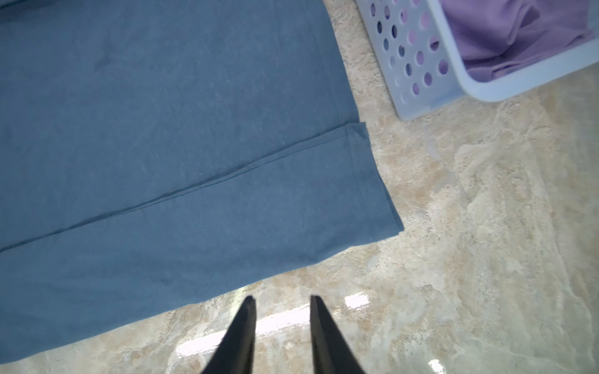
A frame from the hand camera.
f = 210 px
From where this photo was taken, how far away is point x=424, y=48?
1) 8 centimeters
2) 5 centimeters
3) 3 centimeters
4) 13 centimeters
4) 13 centimeters
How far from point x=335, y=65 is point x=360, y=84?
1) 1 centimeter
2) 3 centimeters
2) 3 centimeters
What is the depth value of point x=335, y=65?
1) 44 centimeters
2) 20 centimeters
2) 20 centimeters
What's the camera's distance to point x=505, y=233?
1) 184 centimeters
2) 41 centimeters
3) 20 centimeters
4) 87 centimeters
3) 20 centimeters
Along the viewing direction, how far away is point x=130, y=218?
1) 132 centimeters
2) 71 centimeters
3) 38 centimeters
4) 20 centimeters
4) 20 centimeters
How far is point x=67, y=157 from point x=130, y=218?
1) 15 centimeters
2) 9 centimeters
2) 9 centimeters
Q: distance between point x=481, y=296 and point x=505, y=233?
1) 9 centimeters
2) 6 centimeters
2) 6 centimeters
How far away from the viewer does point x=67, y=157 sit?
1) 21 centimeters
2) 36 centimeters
1) 21 centimeters
